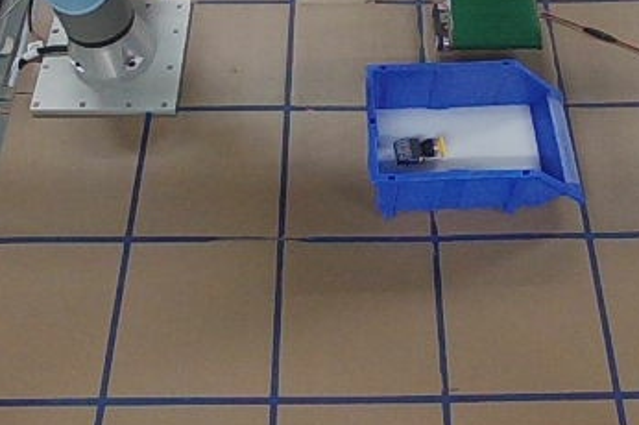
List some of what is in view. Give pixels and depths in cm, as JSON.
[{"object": "yellow push button", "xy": [407, 150], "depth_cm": 107.3}, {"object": "red black wire pair", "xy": [584, 28], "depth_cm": 125.8}, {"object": "white foam pad right bin", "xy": [479, 139], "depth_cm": 109.8}]
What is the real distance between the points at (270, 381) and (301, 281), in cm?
15.0
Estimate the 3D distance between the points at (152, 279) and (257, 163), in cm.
24.5
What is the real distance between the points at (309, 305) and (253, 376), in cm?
12.5
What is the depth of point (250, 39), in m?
1.26
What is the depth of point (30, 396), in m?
0.95
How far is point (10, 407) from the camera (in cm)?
94.0
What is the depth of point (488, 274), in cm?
103.1
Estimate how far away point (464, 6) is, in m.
1.19
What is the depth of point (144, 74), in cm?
119.7
